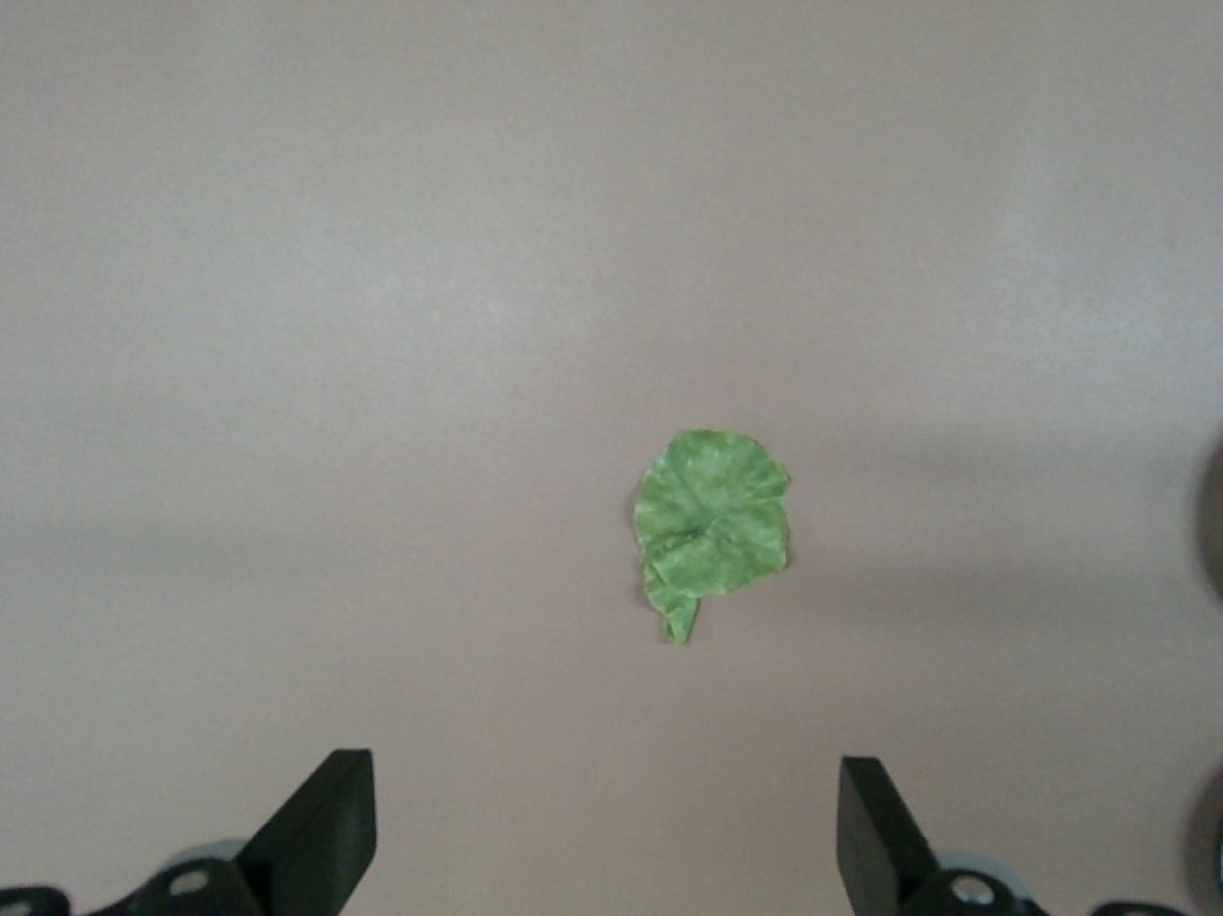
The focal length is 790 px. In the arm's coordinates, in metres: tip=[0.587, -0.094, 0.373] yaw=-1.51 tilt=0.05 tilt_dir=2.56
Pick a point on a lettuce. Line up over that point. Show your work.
Lettuce: pixel (713, 518)
Where the gripper would land: (659, 519)
Gap right in the picture ≈ 0.036 m
Gap up in the picture ≈ 0.001 m
Picture right, in the arm's axes = (cos(yaw), sin(yaw)) = (cos(-1.51), sin(-1.51)) = (0.061, -0.998)
Picture up, in the arm's axes = (-sin(yaw), cos(yaw)) = (0.998, 0.061)
Move = gap right × picture right + gap up × picture up = 0.036 × (0.061, -0.998) + 0.001 × (0.998, 0.061) = (0.003, -0.036) m
Target = tip + move = (0.587, -0.094) + (0.003, -0.036) = (0.590, -0.130) m
Distance to move = √(0.003² + (-0.036)²) = 0.036 m
Already lined up (within 0.02 m)? 0.036 ≥ 0.02, so no
